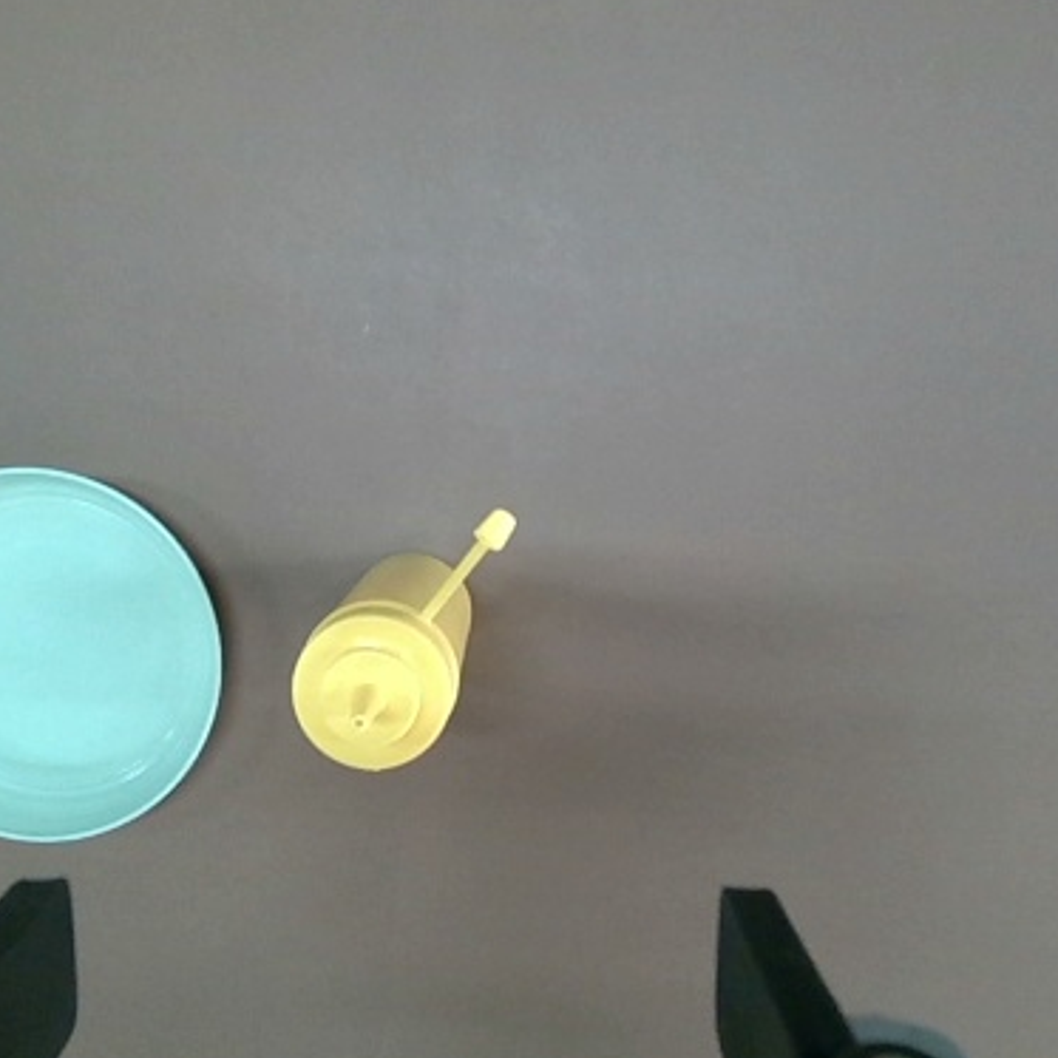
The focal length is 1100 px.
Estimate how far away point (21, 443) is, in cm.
58.1
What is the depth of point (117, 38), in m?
0.56
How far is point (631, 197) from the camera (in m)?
0.56
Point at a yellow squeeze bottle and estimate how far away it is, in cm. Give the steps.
Location: (378, 665)
Edges: (336, 608), (462, 650)
Span in pixels = √((462 − 336)² + (650 − 608)²) = 133 px
Physical span ≈ 5.2 cm
Distance = focal length × physical span ÷ span in pixels = 1100 × 5.2 ÷ 133 = 43.0 cm
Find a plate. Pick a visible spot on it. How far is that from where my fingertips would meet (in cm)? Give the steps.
Where the fingertips would meet: at (405, 915), depth ≈ 16.4 cm
Plate: at (32, 625), depth ≈ 58.3 cm
Forward = object depth − fingertip depth = 58.3 − 16.4 = 41.9 cm
Right of the fingertips ≈ -22.6 cm
Down from the fingertips ≈ -0.1 cm
Total distance = √(forward² + right² + down²) = √(41.9² + (-22.6)² + (-0.1)²) = 47.6 cm
